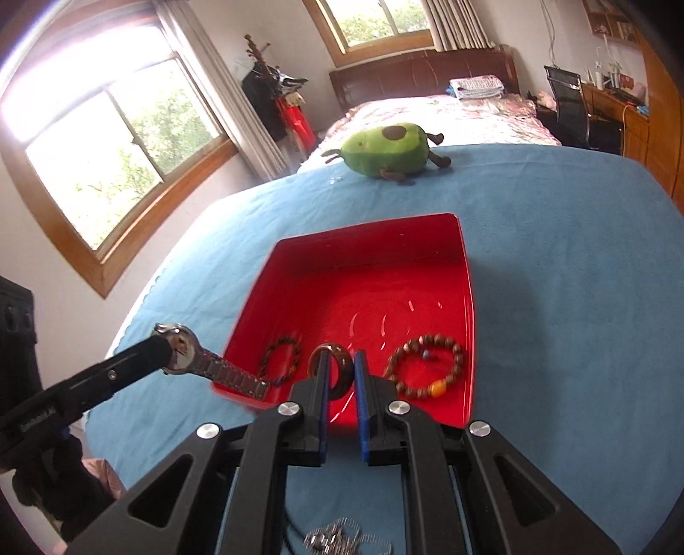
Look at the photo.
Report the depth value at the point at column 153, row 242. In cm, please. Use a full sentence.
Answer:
The distance from the camera to the point at column 153, row 242 is 125.1 centimetres.
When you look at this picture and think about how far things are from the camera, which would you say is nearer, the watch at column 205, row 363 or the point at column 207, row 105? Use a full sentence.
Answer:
Of the two, the watch at column 205, row 363 and the point at column 207, row 105, the one nearest the camera is the watch at column 205, row 363.
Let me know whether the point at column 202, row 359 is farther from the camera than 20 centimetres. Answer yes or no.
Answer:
No.
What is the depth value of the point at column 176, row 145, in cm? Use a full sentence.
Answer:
Measured from the camera, the point at column 176, row 145 is 136.9 centimetres away.
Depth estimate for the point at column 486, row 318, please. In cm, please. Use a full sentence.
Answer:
From the look of it, the point at column 486, row 318 is 24.8 centimetres from the camera.
